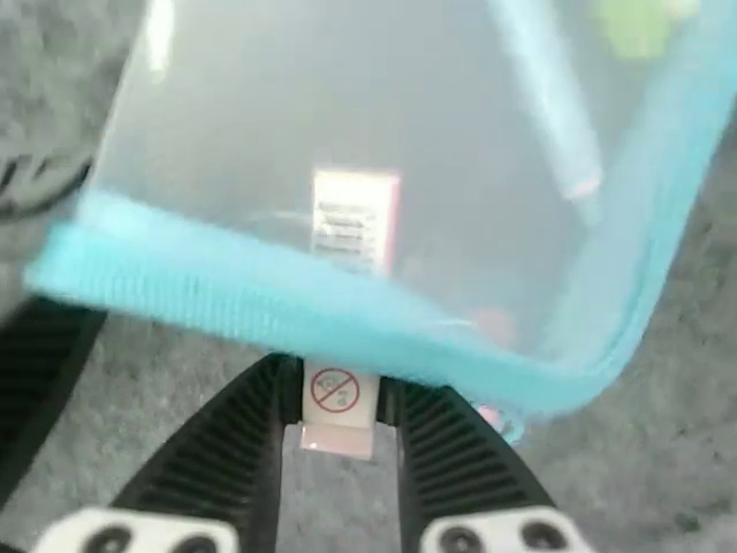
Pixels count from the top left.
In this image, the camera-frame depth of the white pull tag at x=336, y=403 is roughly 4.9 in.
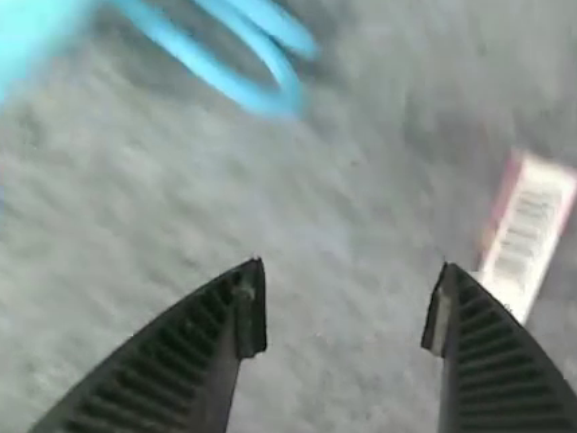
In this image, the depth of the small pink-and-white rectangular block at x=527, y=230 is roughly 6.5 in.
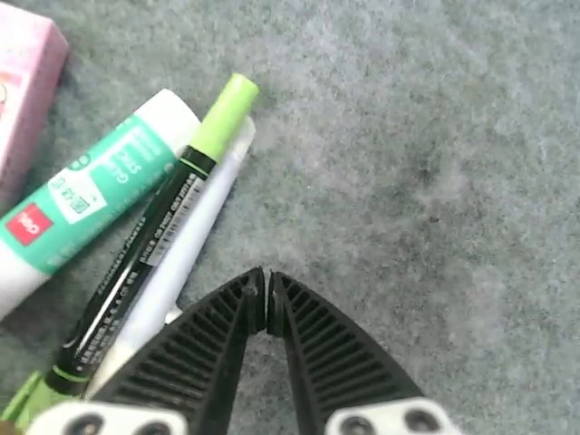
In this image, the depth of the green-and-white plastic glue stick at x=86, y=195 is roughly 4.5 in.
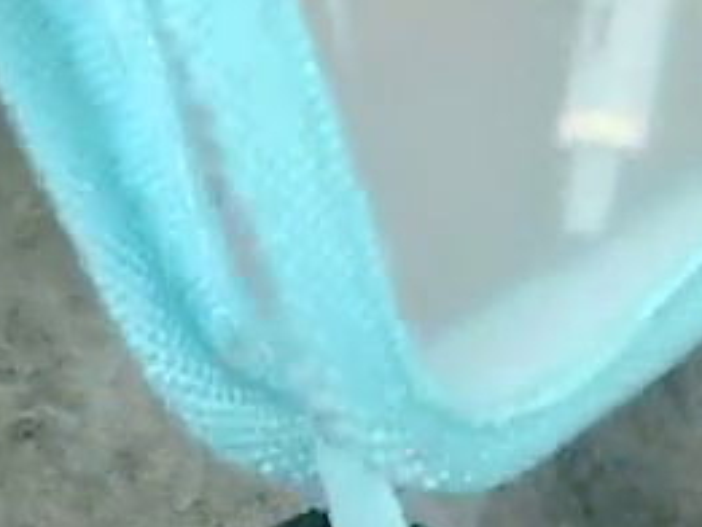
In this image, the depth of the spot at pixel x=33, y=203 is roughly 7.6 in.
